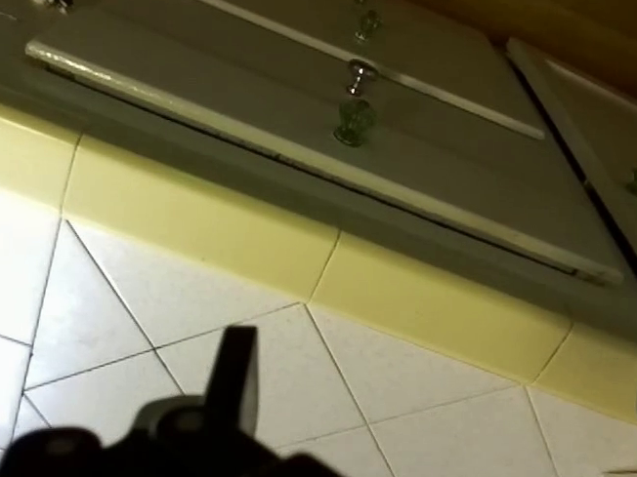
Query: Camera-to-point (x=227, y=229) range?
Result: 41.9cm.
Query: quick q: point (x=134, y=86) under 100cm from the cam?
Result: Yes.
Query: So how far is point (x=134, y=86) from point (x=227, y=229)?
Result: 13.2cm.
